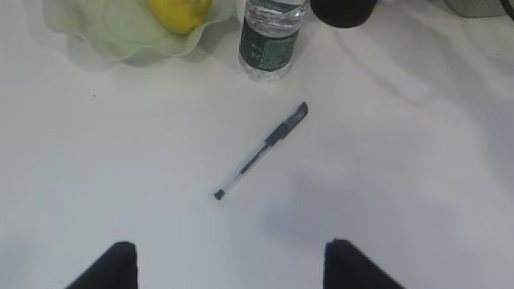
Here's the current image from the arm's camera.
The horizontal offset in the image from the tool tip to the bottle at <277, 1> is 4.7cm to the right.
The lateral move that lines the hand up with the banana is 4.9cm to the left.
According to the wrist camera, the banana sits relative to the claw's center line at 3.9cm up.
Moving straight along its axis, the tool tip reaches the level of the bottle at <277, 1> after 33.6cm.
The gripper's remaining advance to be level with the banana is 41.0cm.
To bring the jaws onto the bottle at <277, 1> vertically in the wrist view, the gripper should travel 5.6cm up.
